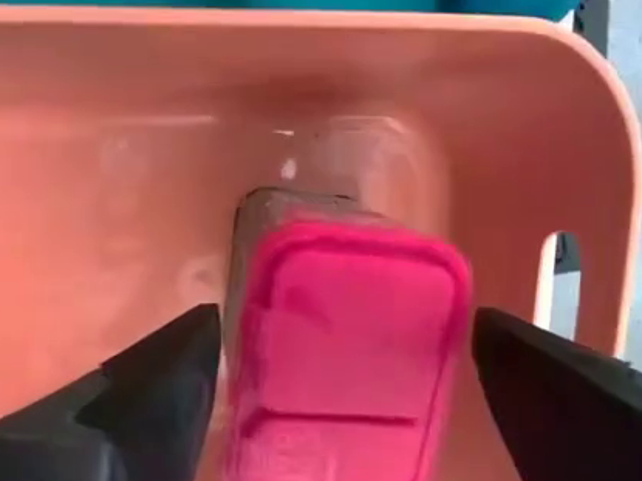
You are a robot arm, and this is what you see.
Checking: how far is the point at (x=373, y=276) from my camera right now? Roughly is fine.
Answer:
Depth: 4 inches.
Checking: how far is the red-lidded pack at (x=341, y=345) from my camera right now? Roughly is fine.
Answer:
Depth: 4 inches.
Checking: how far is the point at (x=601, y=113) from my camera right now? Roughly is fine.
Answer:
Depth: 5 inches.
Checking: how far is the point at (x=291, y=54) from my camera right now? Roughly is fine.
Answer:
Depth: 4 inches.
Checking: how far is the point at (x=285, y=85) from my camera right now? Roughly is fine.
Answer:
Depth: 6 inches.
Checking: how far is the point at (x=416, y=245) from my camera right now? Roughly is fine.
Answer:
Depth: 4 inches.
